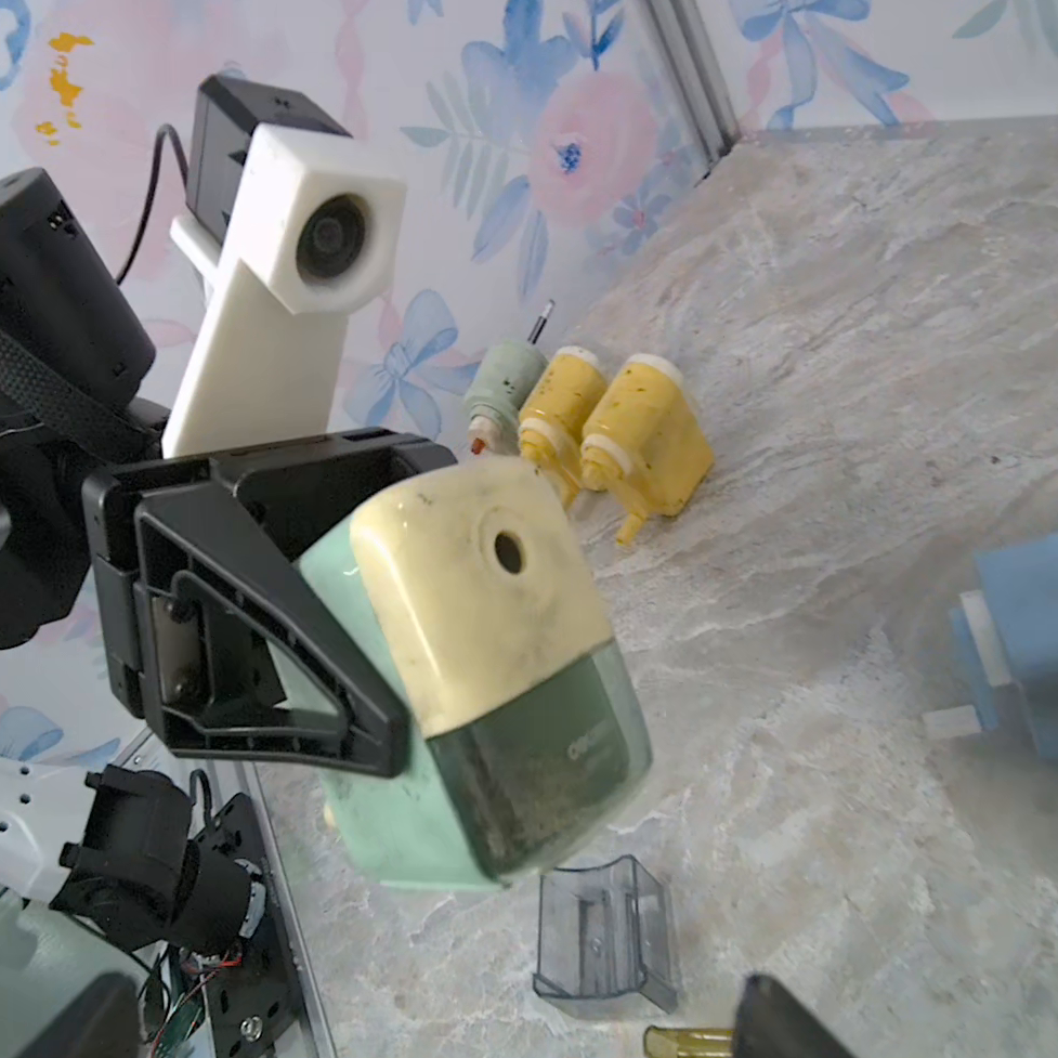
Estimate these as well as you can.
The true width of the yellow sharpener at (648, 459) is 0.08 m.
